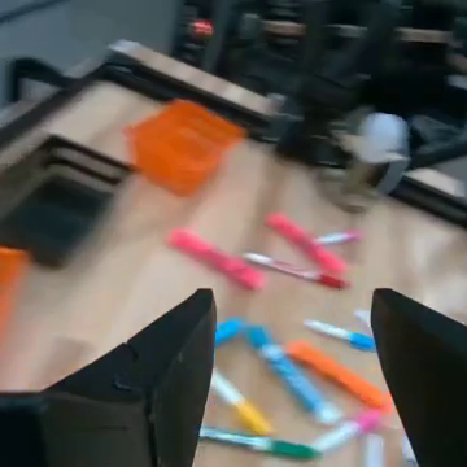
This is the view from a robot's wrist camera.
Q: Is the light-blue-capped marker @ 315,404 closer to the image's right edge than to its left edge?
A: yes
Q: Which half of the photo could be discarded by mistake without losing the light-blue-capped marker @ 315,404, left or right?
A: left
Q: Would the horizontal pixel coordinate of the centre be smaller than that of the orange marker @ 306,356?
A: yes
